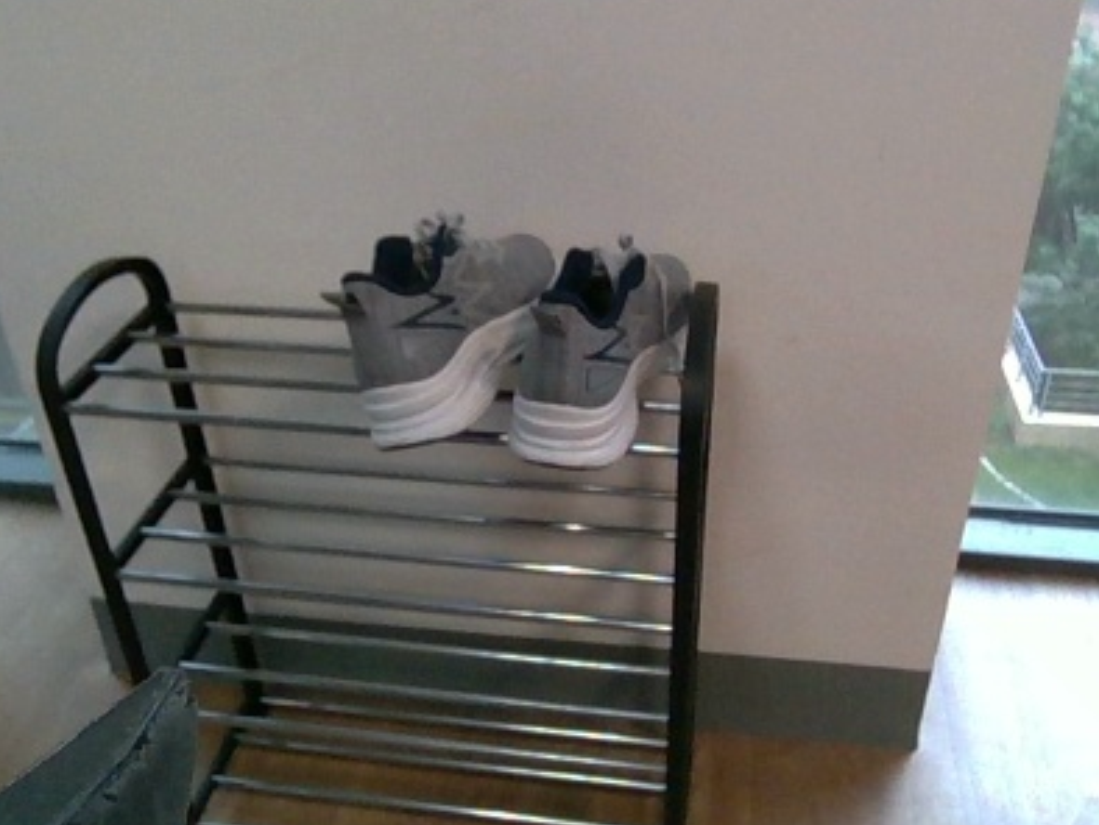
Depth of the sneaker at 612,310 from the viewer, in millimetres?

704 millimetres.

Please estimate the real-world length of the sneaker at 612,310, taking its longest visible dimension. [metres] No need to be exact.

It comes to about 0.15 metres.

